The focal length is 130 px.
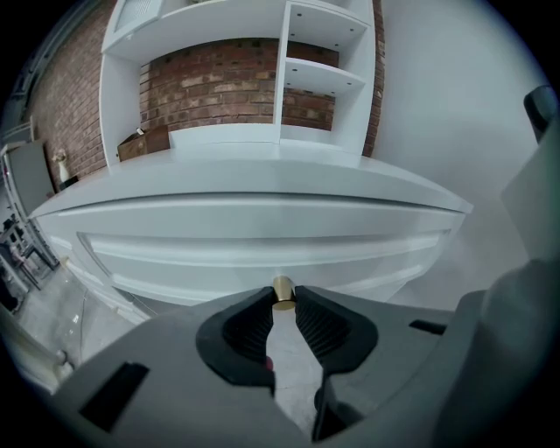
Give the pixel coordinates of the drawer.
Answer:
(262, 249)

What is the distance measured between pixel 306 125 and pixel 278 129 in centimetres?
35.8

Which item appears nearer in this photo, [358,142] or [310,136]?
[358,142]

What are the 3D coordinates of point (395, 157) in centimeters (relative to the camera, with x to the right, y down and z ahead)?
(59.3, -34.9, 52.3)

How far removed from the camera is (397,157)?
509 mm

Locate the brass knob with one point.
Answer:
(283, 290)

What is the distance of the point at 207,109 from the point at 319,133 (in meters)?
0.56

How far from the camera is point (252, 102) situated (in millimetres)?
491

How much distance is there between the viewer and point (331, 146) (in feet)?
1.21

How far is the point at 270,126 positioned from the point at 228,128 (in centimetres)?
18.6

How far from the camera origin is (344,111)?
0.41 m

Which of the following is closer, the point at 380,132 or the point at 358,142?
the point at 358,142

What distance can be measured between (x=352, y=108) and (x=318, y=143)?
0.22m

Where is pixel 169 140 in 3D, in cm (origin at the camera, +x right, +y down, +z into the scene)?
(-54.3, -40.3, 46.2)

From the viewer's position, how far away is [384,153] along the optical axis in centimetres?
58.3

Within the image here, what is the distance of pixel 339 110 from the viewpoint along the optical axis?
0.43m

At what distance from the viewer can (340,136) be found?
18.19 inches

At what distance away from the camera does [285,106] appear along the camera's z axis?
0.51 meters
